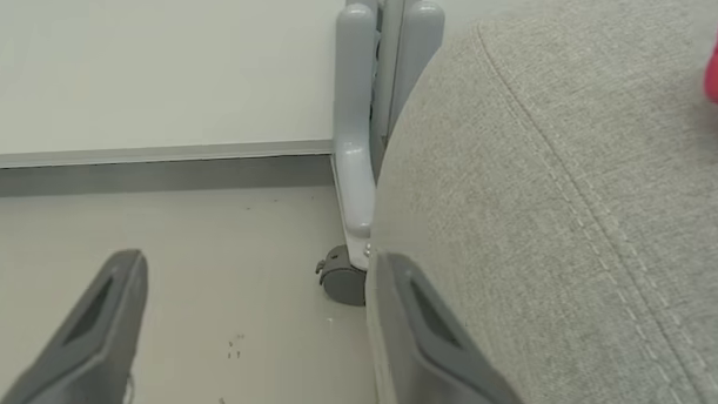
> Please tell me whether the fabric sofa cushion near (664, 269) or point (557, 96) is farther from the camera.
Point (557, 96).
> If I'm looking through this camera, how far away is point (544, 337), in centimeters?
19.1 cm.
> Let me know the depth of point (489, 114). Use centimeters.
27.4 cm.
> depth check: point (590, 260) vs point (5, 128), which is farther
Point (5, 128).
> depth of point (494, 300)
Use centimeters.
21.6 cm.
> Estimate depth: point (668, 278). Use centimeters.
17.6 cm.
